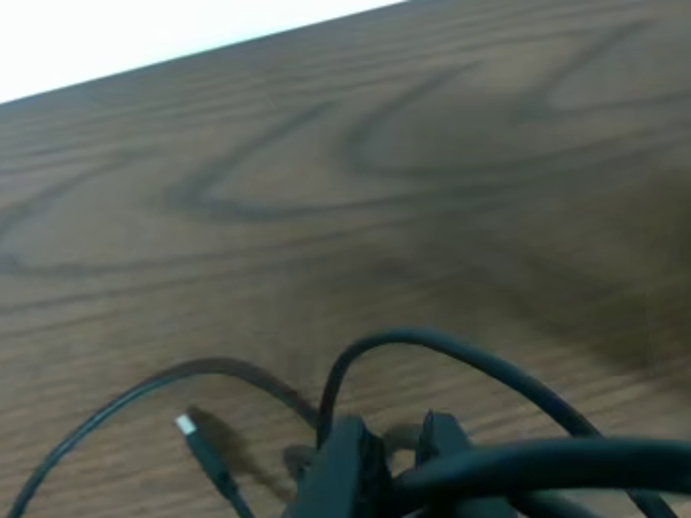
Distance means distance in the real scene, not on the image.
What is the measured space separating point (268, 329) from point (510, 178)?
0.490 feet

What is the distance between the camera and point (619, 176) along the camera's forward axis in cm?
33.1

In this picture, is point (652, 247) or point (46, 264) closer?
point (652, 247)

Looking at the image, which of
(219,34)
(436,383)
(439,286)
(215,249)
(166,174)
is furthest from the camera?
(219,34)

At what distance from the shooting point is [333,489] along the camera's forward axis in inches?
2.81

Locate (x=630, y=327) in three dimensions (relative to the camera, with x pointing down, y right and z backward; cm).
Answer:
(3.3, 13.6, -29.5)

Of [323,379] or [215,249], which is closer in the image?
[323,379]

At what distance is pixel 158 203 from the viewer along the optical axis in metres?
0.35

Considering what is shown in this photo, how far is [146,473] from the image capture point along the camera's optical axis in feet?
0.96

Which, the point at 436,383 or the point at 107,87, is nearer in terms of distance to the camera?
the point at 436,383

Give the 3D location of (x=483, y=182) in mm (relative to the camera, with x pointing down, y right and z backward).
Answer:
(-41, 74, -338)

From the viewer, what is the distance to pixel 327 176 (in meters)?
0.35

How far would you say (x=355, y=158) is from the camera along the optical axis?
354mm

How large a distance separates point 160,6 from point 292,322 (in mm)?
196

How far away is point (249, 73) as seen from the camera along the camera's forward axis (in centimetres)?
38.7

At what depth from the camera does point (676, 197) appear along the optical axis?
1.057ft

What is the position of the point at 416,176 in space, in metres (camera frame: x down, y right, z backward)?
(-0.045, 0.039, -0.344)

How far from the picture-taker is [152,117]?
1.248 ft

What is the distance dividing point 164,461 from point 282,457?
53 millimetres

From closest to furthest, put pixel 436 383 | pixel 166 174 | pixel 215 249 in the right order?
pixel 436 383, pixel 215 249, pixel 166 174

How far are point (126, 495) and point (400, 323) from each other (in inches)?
5.60

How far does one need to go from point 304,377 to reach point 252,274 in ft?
0.20

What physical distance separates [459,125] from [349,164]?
0.07 metres
